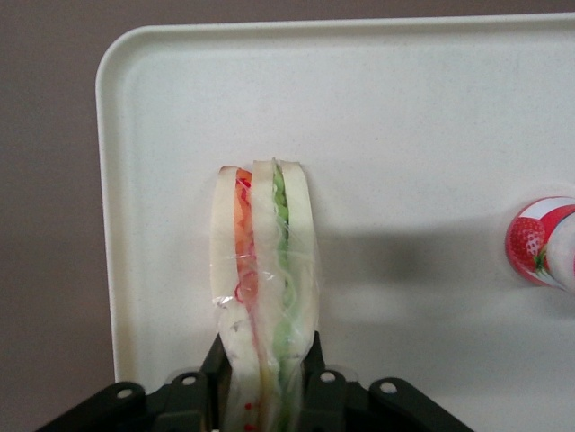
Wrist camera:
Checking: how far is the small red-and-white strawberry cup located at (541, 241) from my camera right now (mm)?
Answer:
168 millimeters
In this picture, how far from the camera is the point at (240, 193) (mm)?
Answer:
154 millimeters
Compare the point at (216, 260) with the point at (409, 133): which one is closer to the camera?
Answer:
the point at (216, 260)
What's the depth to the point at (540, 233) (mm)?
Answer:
170 millimeters
